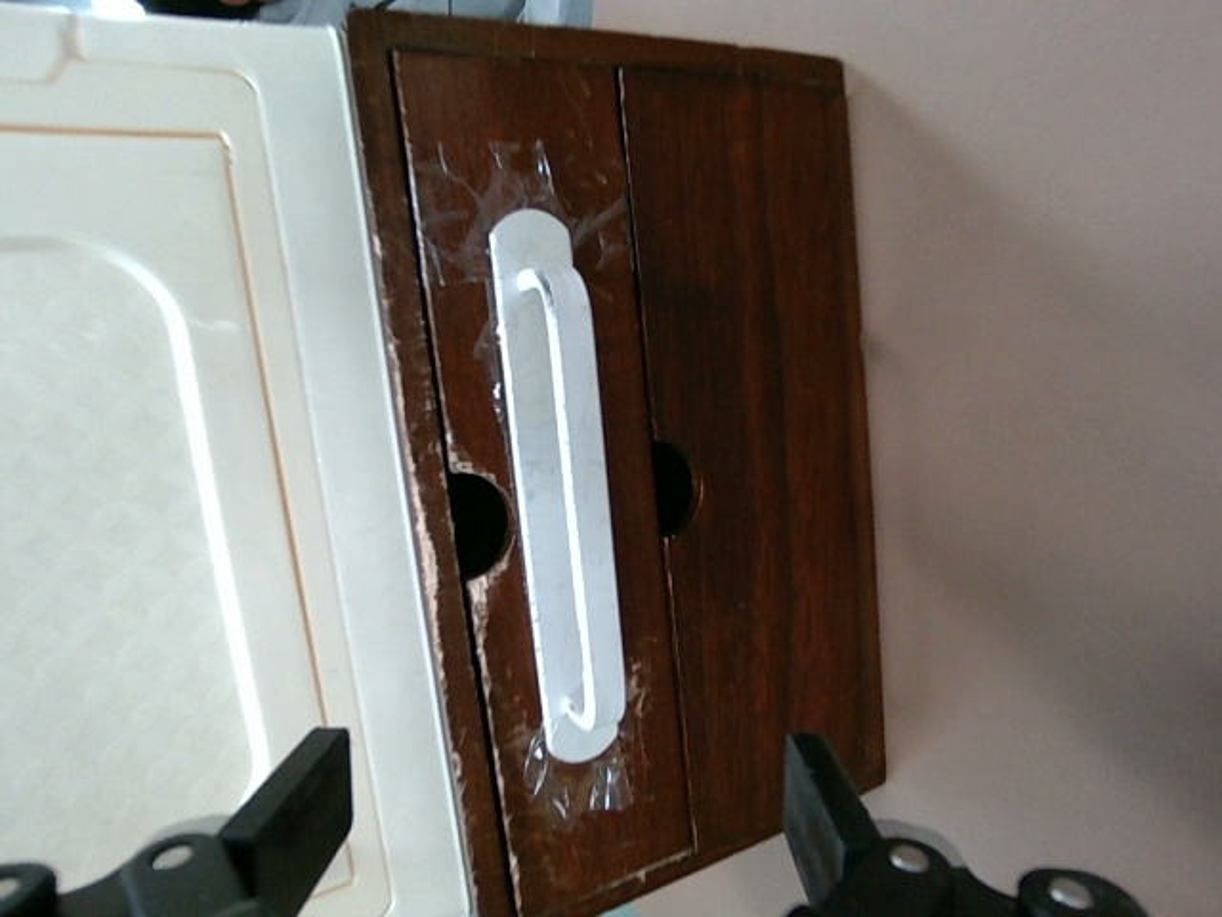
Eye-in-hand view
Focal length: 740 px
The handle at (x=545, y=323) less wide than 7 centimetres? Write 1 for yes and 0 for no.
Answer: 1
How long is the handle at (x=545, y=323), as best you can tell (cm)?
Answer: ~21.3 centimetres
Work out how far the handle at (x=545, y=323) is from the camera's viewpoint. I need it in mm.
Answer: ~267 millimetres
